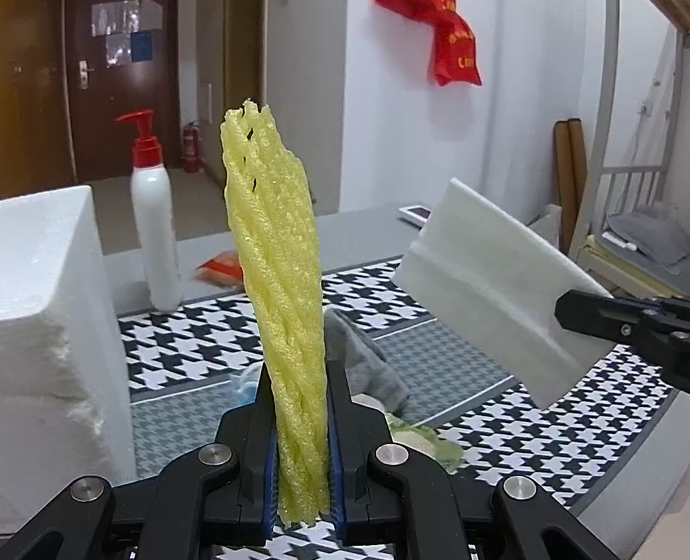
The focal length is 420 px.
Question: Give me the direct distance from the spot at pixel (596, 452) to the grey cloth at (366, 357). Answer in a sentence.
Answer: The grey cloth at (366, 357) lies at a distance from the spot at pixel (596, 452) of about 20.7 cm.

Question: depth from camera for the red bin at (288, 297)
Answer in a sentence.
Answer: I can't tell, because I don't see any red bin.

